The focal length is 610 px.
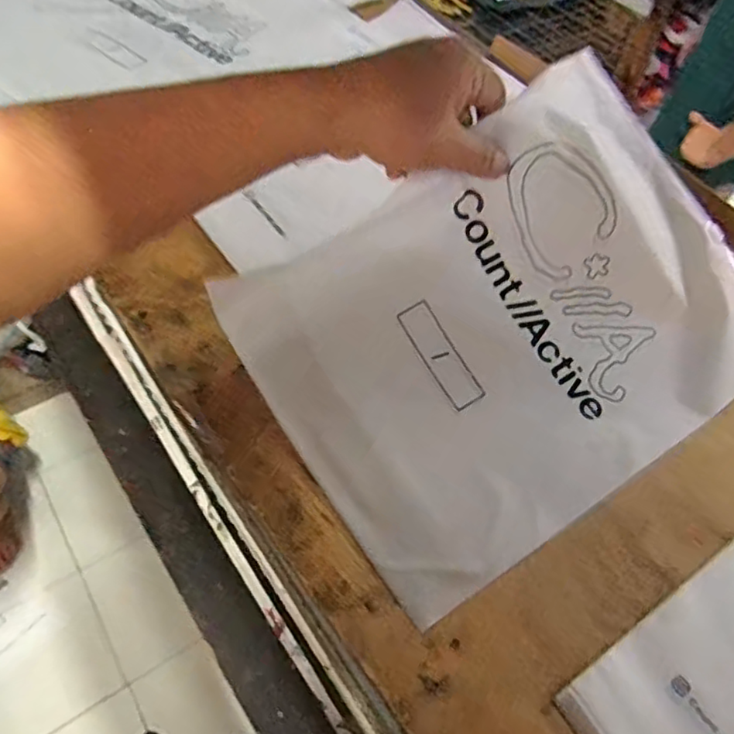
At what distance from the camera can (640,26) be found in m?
2.240

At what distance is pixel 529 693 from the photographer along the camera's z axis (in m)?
0.303

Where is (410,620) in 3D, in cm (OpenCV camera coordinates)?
(2.4, 13.6, 32.5)

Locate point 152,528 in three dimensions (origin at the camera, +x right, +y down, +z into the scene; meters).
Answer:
(-0.368, 0.279, 1.063)

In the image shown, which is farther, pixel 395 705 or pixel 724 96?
pixel 724 96

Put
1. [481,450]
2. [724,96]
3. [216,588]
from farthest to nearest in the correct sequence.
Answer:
[724,96], [216,588], [481,450]

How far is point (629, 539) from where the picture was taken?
353mm

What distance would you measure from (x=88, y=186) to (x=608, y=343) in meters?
0.333

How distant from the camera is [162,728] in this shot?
51.86 inches

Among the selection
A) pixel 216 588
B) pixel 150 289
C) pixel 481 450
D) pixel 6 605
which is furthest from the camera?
pixel 6 605

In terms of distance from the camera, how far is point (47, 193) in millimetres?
283

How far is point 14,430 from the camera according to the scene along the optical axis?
5.104 feet

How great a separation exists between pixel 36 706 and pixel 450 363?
1.502 metres

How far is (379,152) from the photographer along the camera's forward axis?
0.377 m

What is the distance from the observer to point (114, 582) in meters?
1.523

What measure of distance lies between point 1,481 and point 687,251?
154.9cm

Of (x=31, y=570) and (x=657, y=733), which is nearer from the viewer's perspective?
(x=657, y=733)

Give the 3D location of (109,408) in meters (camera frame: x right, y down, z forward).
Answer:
(-0.493, 0.080, 1.193)

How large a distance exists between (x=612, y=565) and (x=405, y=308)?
20.2 centimetres

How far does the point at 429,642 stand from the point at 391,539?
0.058 meters

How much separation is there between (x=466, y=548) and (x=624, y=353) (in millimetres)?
185

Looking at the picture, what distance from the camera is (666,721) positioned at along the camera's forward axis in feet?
0.984

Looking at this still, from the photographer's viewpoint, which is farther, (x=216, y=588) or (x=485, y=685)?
(x=216, y=588)
